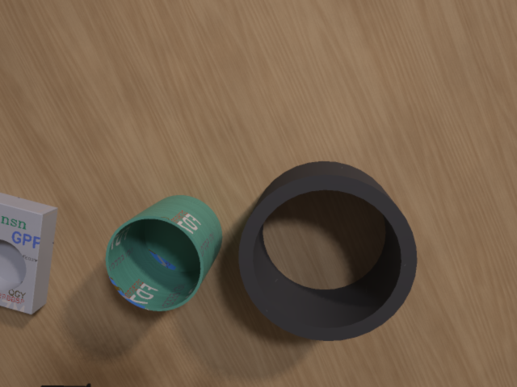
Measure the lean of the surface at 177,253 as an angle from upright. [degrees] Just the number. 90
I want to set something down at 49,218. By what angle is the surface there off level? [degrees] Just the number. 90
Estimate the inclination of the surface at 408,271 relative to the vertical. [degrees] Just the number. 90
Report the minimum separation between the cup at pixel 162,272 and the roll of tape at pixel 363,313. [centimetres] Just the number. 1.8
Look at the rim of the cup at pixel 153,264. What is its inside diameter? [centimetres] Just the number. 5.1
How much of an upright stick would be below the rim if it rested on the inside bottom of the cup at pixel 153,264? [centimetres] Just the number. 5.0
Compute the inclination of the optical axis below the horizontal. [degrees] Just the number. 76
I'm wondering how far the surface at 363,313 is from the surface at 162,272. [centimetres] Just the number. 12.7
